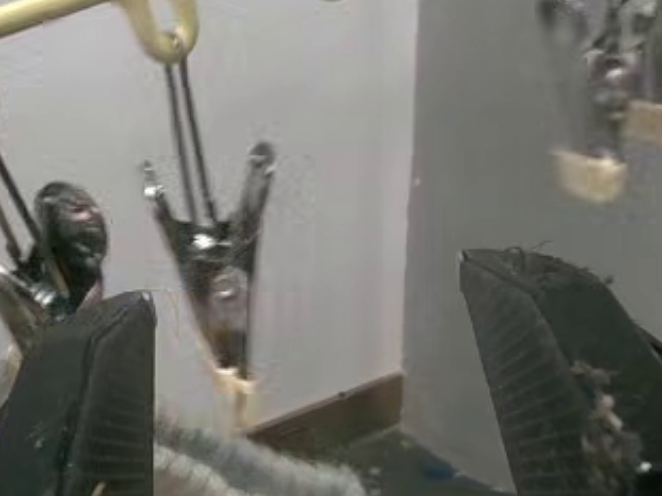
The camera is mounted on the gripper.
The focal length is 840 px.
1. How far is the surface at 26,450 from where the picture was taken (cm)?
7.0 centimeters
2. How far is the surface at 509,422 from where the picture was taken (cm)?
9.1 centimeters
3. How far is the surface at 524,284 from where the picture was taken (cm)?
9.0 centimeters
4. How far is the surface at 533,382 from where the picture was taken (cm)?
8.3 centimeters
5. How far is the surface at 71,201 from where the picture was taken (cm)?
14.5 centimeters
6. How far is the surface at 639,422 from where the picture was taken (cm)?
7.0 centimeters
